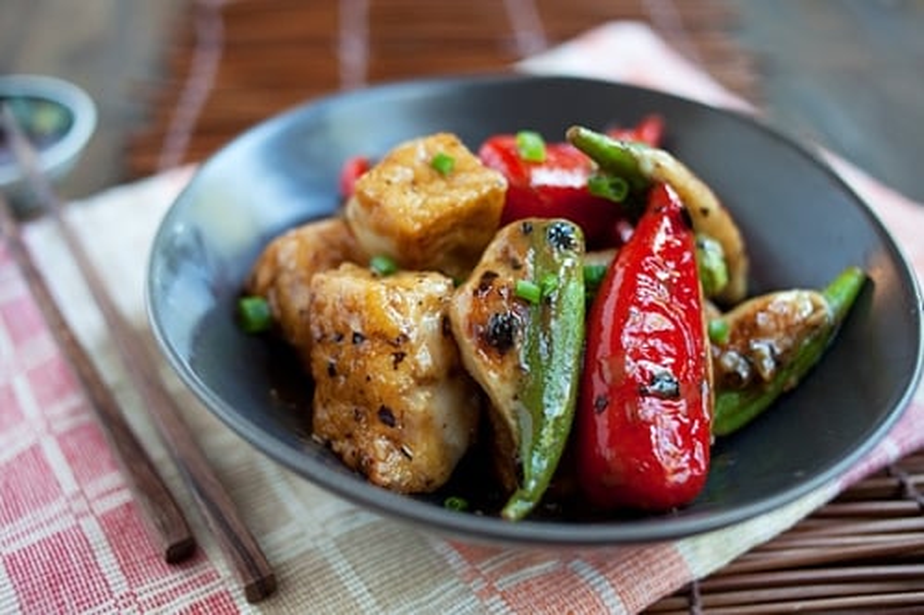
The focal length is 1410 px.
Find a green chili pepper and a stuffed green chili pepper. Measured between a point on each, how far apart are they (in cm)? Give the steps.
Green chili pepper: at (549, 361), depth ≈ 31.5 cm
Stuffed green chili pepper: at (527, 348), depth ≈ 31.5 cm
Gap across the image ≈ 0.6 cm
Depth gap = 31.5 - 31.5 = 0.0 cm
Straight-line distance = sqrt(gap across the image^2 + depth gap^2) = sqrt(0.6^2 + 0.0^2) = 0.6 cm
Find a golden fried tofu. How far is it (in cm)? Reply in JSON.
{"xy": [390, 377], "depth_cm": 32.1}
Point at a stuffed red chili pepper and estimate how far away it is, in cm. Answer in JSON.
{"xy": [647, 372], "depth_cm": 31.5}
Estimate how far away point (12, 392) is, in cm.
38.8
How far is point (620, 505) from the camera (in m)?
0.313
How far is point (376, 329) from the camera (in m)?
0.326
